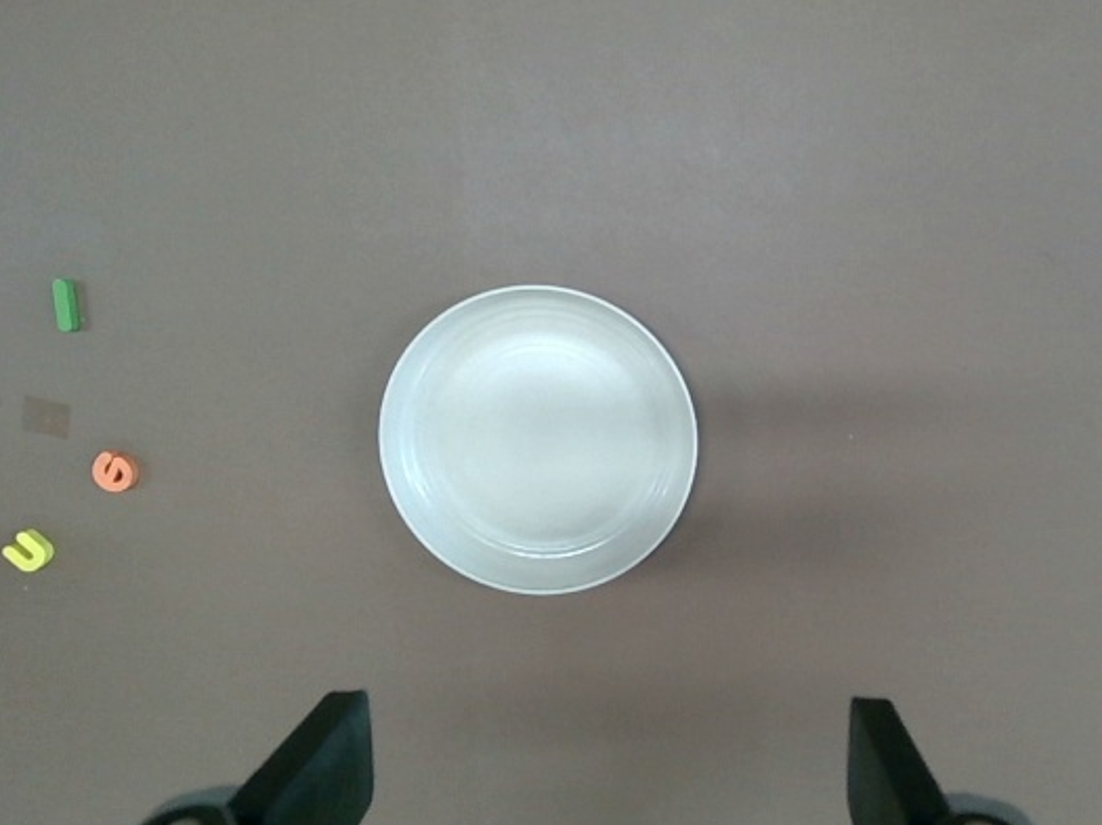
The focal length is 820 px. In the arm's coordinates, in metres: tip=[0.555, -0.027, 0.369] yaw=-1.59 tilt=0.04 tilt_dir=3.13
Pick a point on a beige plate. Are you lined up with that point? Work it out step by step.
Beige plate: at (538, 439)
Spot straight below the gripper: (648, 421)
Offset right in the picture ~ -0.071 m
Offset up in the picture ~ -0.011 m
Picture right, in the arm's axes = (cos(yaw), sin(yaw)) = (cos(-1.59), sin(-1.59)) = (-0.019, -1.000)
Picture up, in the arm's axes = (-sin(yaw), cos(yaw)) = (1.000, -0.019)
Move = offset right * picture right + offset up * picture up = -0.071 * (-0.019, -1.000) + (-0.011) * (1.000, -0.019) = (-0.010, 0.071) m
New position = tip + move = (0.555, -0.027) + (-0.010, 0.071) = (0.545, 0.044) m
Length of the move = sqrt((-0.010)**2 + 0.071**2) = 0.072 m
Lined up (within 0.02 m)? 0.072 >= 0.02, so no
